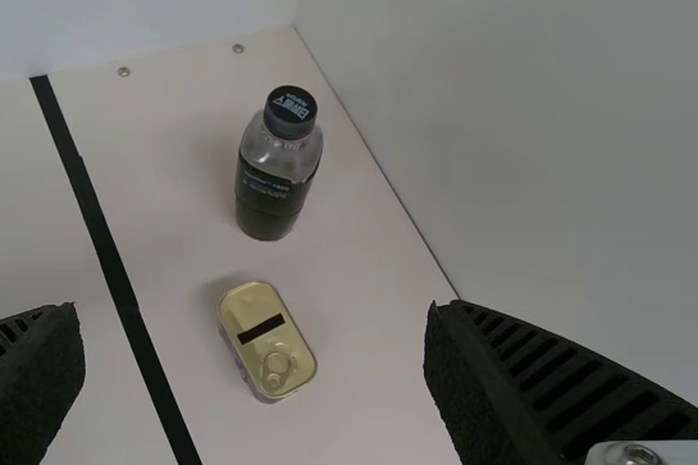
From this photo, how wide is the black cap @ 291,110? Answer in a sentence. To fit around the black cap @ 291,110, the fingers should spread 4 centimetres.
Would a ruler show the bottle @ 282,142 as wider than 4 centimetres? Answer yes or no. Yes.
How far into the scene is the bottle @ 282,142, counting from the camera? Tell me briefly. The bottle @ 282,142 sits 39 centimetres from the camera.
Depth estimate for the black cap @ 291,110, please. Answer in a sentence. The picture puts the black cap @ 291,110 at a depth of 37 centimetres.
